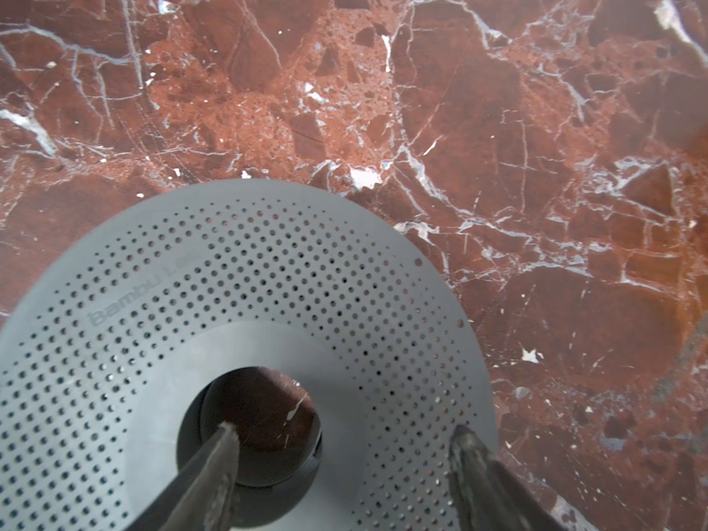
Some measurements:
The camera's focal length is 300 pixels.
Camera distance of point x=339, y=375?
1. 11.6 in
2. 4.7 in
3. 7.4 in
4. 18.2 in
2. 4.7 in
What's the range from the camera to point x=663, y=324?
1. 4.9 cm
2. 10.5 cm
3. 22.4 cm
3. 22.4 cm
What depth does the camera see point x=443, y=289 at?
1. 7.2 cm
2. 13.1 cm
2. 13.1 cm
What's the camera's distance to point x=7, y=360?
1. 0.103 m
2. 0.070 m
1. 0.103 m
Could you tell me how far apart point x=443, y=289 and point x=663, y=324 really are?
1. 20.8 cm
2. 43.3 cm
1. 20.8 cm
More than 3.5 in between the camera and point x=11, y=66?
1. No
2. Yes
2. Yes
